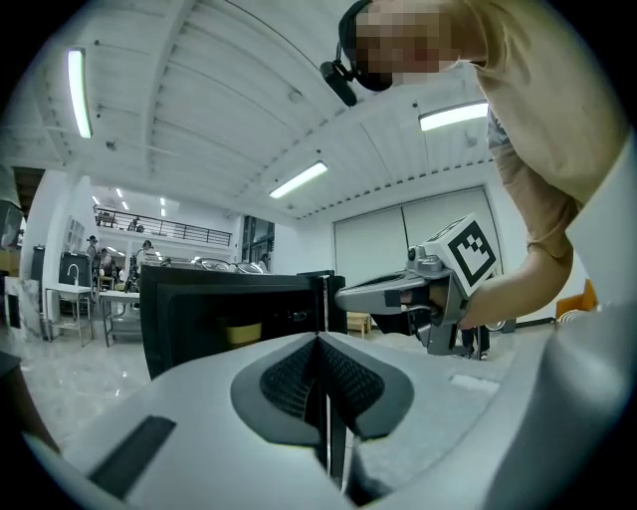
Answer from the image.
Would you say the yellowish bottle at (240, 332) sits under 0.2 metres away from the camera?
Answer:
no
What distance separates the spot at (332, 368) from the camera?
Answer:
0.08 metres
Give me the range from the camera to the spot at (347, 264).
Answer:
3.76 metres
